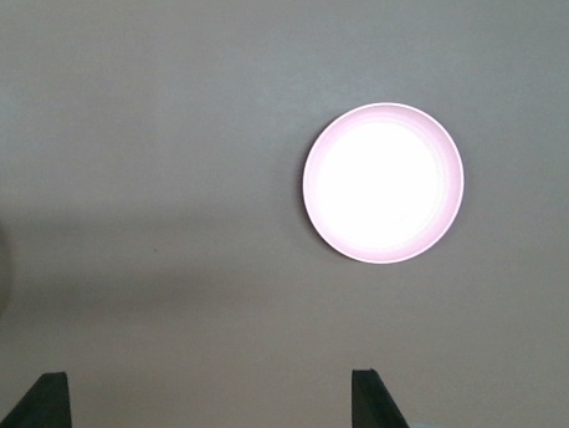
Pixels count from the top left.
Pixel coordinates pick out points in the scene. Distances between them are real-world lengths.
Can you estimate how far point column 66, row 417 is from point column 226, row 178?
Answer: 471 mm
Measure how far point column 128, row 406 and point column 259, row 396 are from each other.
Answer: 176 mm
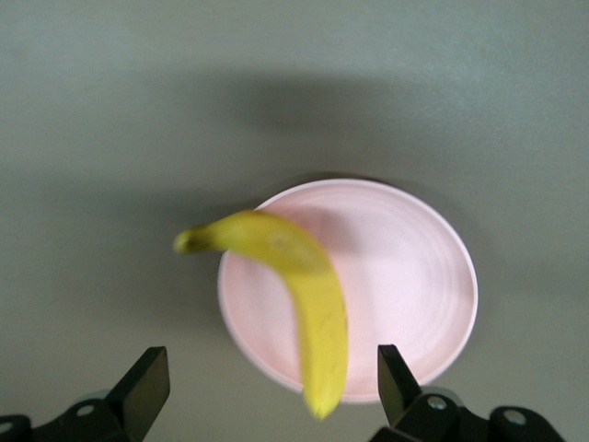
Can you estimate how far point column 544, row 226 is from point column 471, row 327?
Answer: 89 mm
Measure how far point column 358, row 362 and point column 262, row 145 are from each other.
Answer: 198 mm
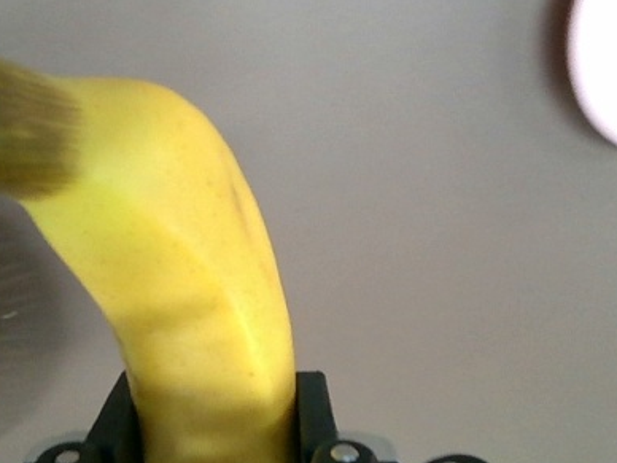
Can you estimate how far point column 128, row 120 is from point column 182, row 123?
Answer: 11 mm
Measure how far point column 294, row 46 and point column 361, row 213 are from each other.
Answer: 131 mm
